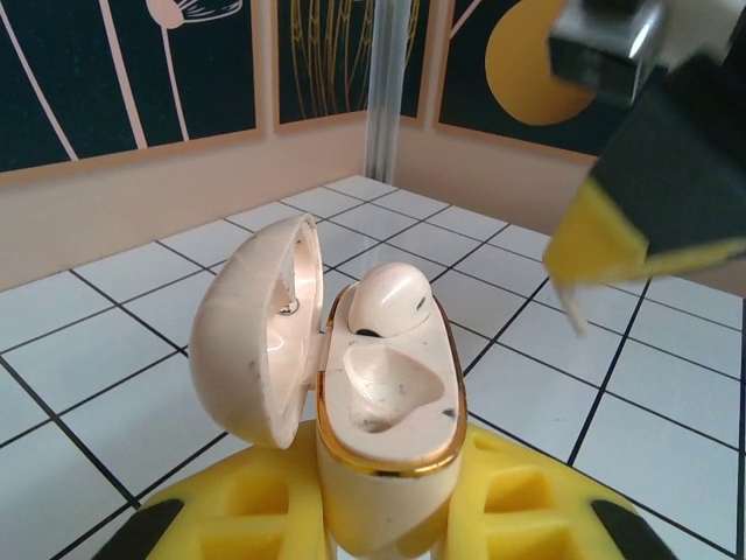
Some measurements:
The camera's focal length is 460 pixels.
Query: Between saying the lid at (254, 347) is on the photo's right and saying it is on the photo's left, which is accurate, the second or the first?
Result: the second
Query: Poking the lid at (254, 347) so it moves toward the image's vertical centre line: right or left side?
Result: left
